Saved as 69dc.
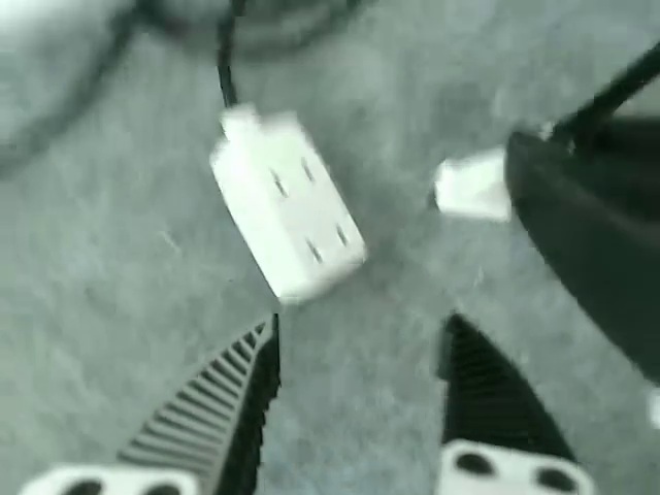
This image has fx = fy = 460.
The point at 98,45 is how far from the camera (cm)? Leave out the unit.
14.9
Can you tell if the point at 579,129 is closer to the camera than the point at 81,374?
Yes.
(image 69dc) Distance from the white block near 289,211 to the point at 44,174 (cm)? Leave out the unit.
7.8
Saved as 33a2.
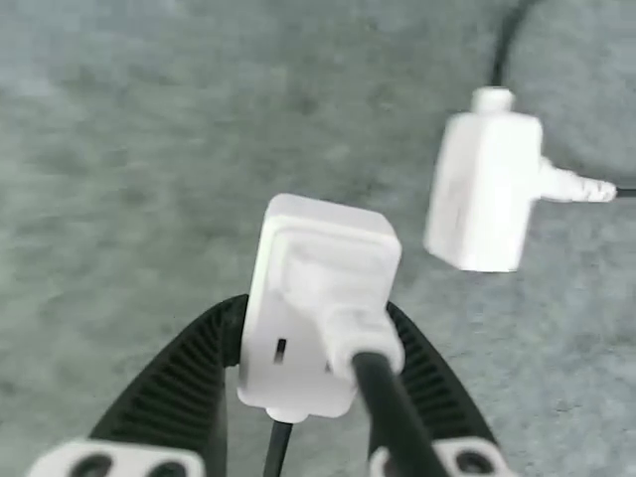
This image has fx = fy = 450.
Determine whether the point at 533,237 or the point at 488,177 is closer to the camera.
point at 488,177
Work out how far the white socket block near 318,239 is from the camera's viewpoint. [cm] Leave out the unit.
9.8
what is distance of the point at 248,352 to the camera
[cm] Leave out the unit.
10.9
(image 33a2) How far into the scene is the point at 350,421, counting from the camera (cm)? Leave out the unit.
18.2
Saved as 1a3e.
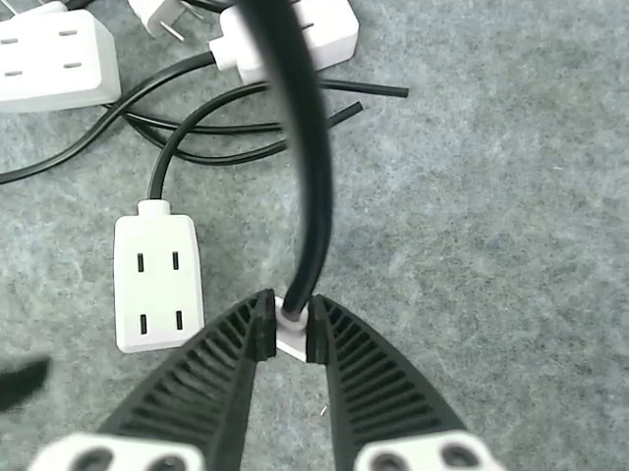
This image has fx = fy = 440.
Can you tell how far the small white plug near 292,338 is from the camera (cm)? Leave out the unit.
13.4
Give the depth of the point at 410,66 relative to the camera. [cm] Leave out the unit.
18.9
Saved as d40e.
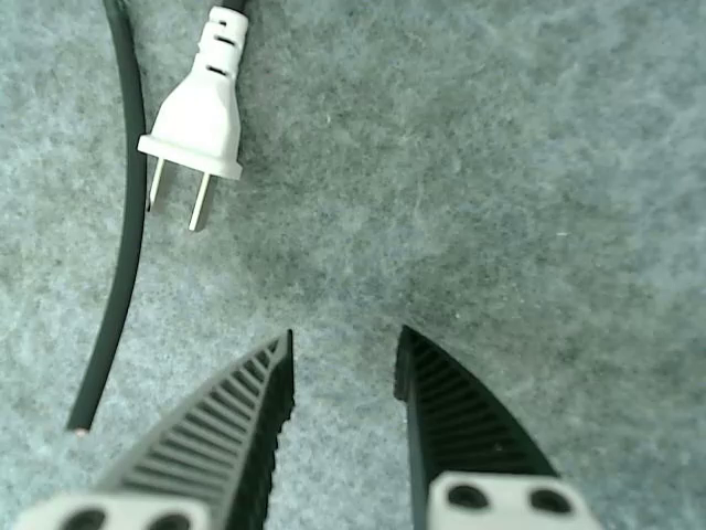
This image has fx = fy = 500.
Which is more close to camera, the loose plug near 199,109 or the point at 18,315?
loose plug near 199,109
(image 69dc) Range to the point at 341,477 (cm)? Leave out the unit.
16.7
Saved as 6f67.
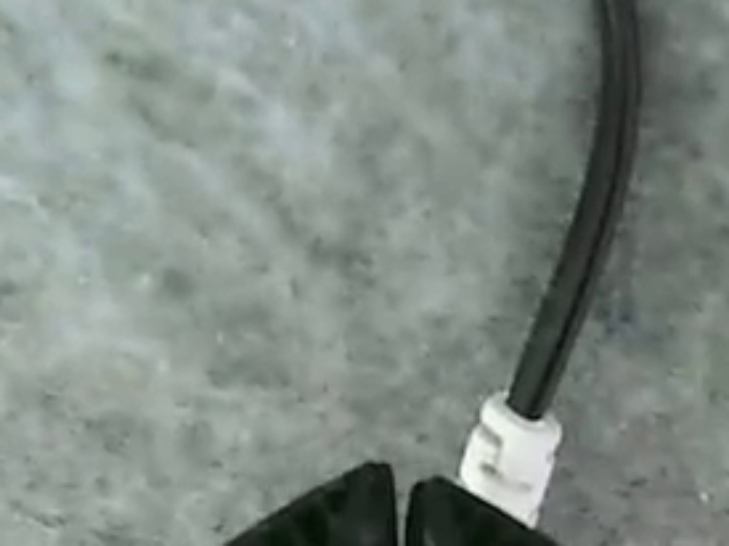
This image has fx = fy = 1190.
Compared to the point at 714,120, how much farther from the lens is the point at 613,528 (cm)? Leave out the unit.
2.6
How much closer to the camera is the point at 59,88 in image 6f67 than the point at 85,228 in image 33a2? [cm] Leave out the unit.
3.2
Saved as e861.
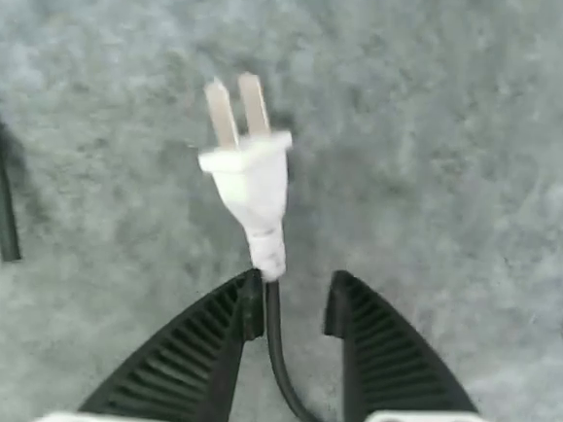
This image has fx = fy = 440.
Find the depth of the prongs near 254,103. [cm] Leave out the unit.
11.5
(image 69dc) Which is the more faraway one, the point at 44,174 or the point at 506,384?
point at 44,174
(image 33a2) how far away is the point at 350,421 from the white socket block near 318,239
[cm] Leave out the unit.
11.2
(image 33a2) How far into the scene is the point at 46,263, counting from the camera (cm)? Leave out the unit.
16.2
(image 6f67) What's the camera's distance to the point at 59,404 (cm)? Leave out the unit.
14.8
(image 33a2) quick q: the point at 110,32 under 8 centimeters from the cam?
No.
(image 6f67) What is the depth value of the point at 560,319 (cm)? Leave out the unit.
12.9
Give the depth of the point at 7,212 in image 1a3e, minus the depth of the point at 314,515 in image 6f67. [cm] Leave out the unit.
7.2
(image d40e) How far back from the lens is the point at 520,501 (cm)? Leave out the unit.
7.4
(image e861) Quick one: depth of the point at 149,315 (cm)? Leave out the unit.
13.4
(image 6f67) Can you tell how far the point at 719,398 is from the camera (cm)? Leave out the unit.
13.2
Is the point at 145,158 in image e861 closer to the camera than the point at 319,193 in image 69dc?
Yes.
